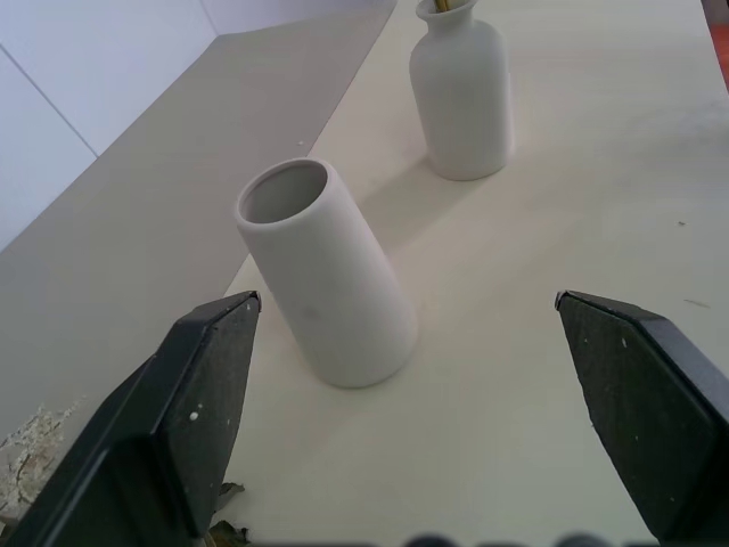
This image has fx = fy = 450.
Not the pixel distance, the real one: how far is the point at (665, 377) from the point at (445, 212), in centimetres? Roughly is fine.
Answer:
32 cm
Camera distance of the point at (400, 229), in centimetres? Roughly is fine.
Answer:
38 cm
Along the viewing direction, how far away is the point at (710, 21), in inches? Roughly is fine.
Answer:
17 in
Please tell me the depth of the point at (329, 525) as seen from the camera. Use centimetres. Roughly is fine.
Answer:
25 cm
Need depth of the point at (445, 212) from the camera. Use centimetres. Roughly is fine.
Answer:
38 cm
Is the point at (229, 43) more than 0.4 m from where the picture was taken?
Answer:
Yes
